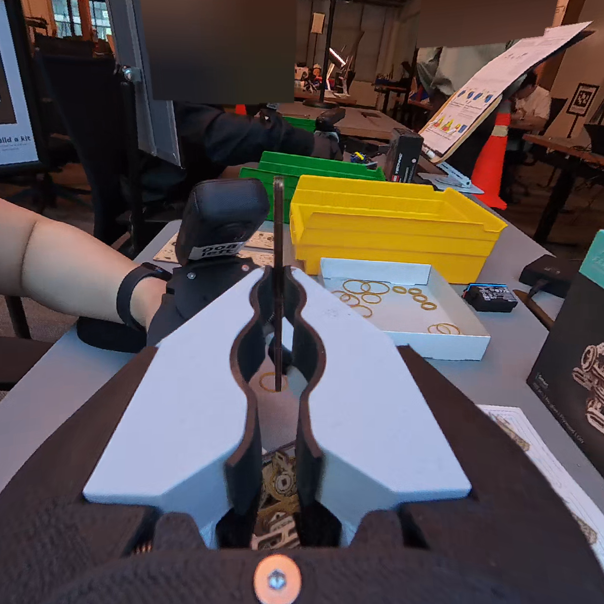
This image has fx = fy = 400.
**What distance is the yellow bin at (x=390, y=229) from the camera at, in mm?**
Approx. 566 mm.

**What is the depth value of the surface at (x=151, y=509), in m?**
Approx. 0.061 m.

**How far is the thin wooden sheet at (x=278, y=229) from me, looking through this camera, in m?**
Approx. 0.138 m.

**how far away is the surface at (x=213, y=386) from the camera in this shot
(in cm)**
Approx. 8.4 cm.

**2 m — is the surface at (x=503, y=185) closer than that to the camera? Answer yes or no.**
No.

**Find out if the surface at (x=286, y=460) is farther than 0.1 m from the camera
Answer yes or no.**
Yes.

